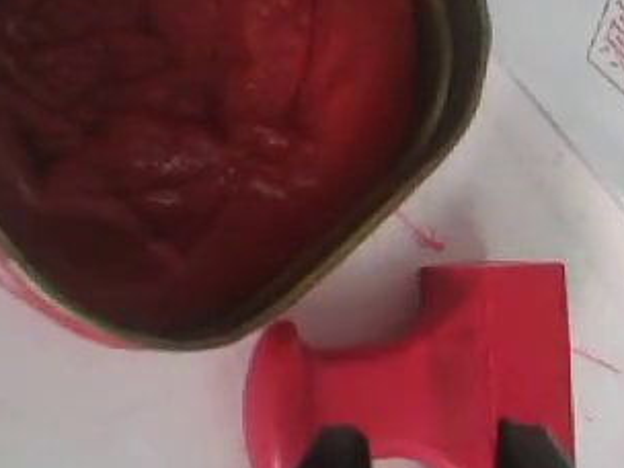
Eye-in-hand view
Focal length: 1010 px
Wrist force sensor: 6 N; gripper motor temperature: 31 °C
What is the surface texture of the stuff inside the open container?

Lumpy and glossy

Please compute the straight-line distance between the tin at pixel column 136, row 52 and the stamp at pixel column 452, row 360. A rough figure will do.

Approximately 3 in

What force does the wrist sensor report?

6 N

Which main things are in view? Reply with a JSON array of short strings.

["open container with red contents", "red object with a knobbed end", "white surface with red marks", "dark gripper tips"]

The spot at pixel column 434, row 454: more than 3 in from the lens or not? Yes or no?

Yes

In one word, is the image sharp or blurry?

Blurry

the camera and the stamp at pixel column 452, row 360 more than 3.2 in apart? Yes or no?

Yes

